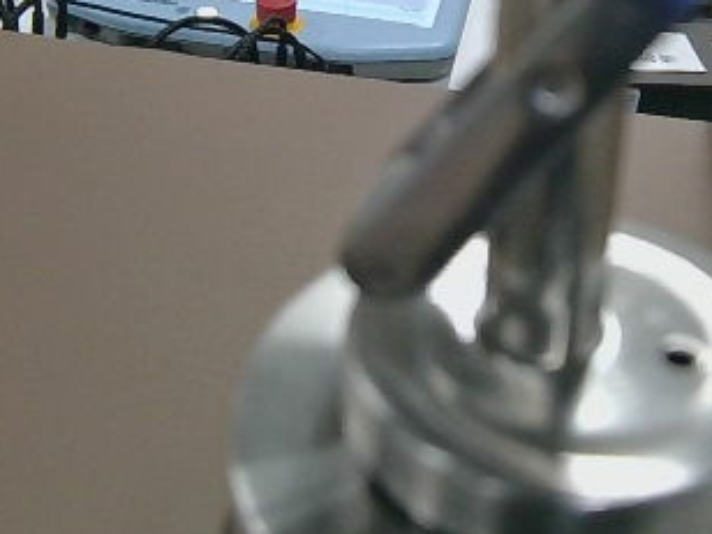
Input: So how far away from us is the surface at (197,377) in this picture?
Output: approx. 38.3 centimeters
Input: Which of the two, the surface at (398,290) or the surface at (380,15), is further from the camera?
Output: the surface at (380,15)
Input: I'm trying to figure out how much farther back the surface at (211,364) is than the surface at (426,317). Any idea?
Output: approx. 17.9 centimeters
Input: How much extra distance from the camera does the surface at (368,317) have compared with the surface at (465,86)?
Output: approx. 3.8 centimeters
Input: How far off is the surface at (465,86) from the surface at (368,317)?
Output: approx. 5.7 centimeters
